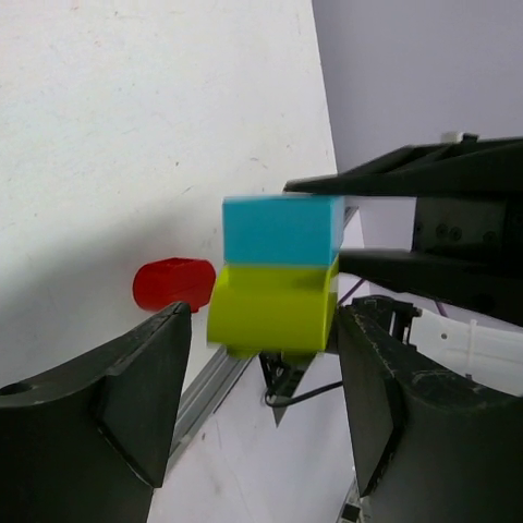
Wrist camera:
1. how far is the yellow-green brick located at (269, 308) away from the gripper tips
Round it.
3 cm, roughly.
